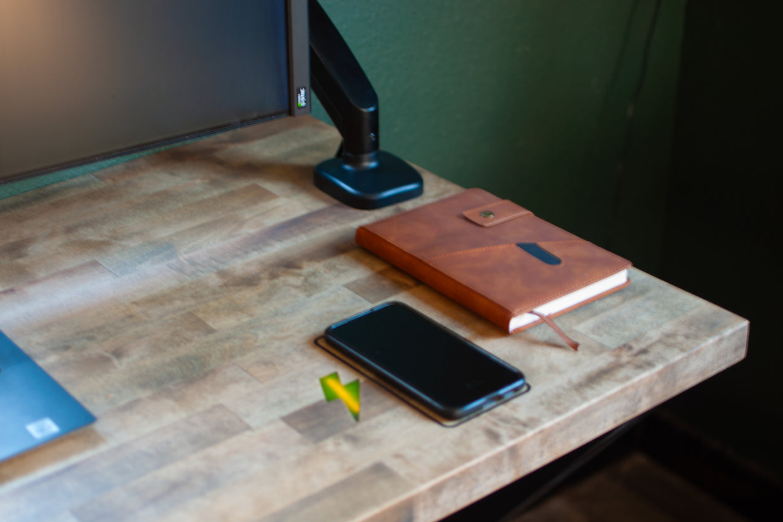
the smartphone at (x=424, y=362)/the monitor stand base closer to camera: The smartphone
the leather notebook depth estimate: 122 cm
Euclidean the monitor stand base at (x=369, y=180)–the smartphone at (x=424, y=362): 30 cm
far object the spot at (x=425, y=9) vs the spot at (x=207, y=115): The spot at (x=425, y=9)
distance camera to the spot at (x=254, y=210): 135 cm
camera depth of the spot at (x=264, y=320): 118 cm
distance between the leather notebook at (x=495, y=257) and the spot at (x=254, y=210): 26 cm
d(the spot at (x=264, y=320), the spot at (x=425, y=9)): 61 cm
